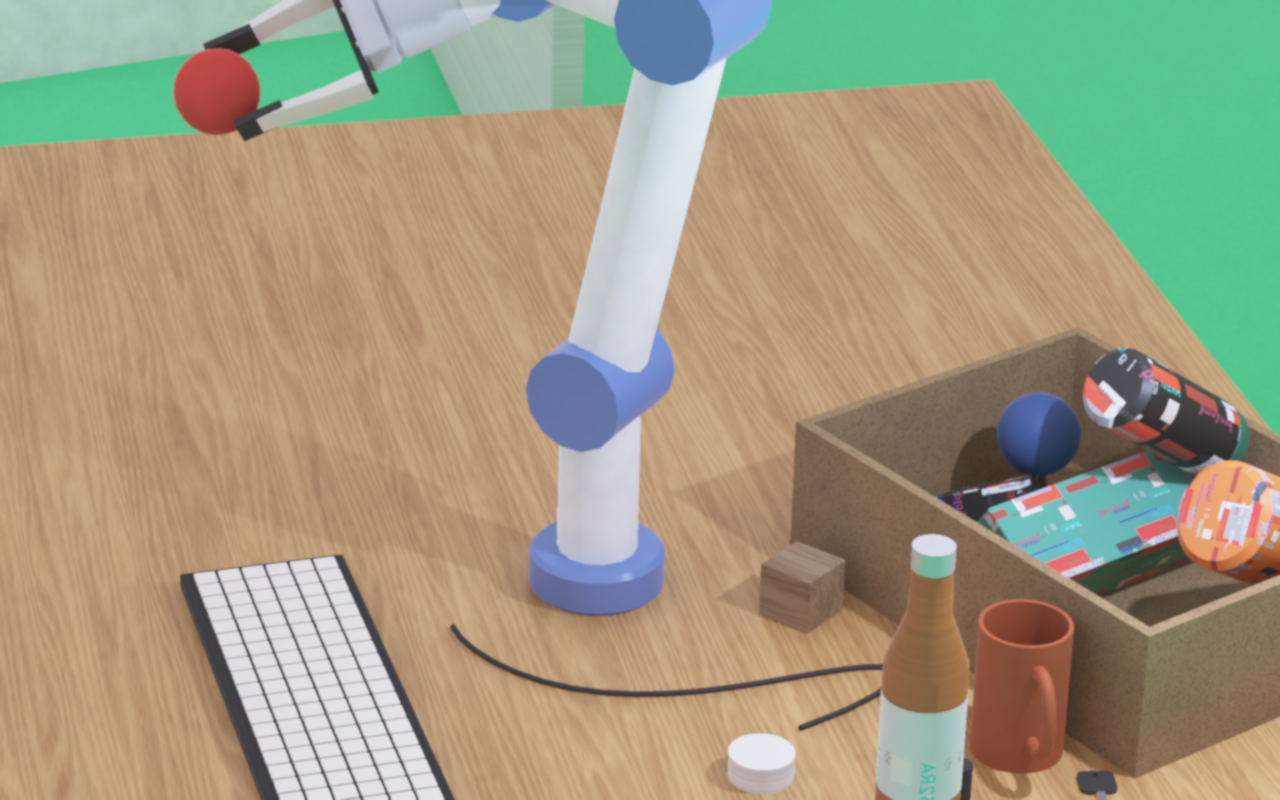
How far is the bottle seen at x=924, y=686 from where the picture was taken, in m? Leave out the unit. 2.64
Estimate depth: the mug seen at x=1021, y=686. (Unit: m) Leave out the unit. 2.77
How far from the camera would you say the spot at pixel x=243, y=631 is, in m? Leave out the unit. 2.92
